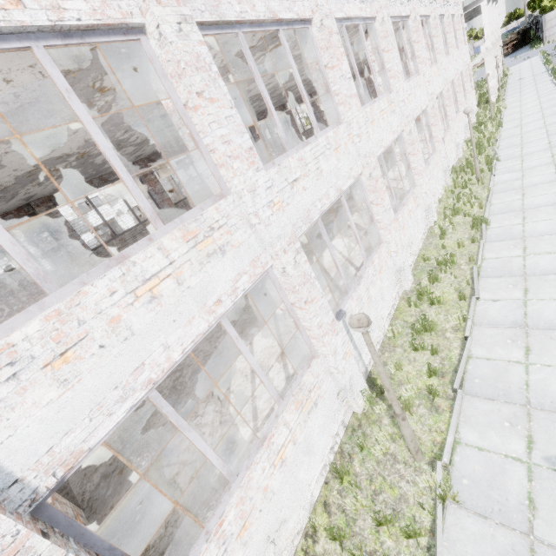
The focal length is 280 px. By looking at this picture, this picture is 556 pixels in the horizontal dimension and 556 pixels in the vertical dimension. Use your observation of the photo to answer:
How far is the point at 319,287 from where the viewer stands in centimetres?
534

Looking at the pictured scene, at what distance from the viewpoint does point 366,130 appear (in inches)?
287

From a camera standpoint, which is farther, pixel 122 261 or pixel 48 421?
pixel 122 261

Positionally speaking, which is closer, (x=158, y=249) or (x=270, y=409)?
(x=158, y=249)

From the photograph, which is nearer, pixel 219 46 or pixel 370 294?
pixel 219 46

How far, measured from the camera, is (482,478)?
442cm

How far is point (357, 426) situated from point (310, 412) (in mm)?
1527

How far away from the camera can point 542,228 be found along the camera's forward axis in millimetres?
8617

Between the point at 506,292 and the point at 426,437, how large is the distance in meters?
4.53

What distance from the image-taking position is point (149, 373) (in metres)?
3.16

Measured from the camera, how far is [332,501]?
5070mm

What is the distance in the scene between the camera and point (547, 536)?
3635mm

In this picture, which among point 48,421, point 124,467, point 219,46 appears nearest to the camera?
point 48,421

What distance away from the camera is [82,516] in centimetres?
566

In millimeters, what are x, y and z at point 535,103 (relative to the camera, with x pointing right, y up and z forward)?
(18126, 12257, 19562)

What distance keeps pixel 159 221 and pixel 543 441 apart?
22.0ft

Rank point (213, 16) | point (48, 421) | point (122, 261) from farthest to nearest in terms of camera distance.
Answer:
1. point (213, 16)
2. point (122, 261)
3. point (48, 421)

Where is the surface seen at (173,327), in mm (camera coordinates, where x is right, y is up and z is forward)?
(-1279, -610, 3396)

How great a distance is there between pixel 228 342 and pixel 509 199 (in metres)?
11.9

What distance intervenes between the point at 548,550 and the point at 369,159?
7.71 metres

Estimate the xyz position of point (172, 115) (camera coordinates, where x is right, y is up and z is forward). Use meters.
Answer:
(-1.53, 2.34, 4.02)

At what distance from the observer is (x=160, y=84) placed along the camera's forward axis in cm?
381

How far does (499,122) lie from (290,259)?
22153mm
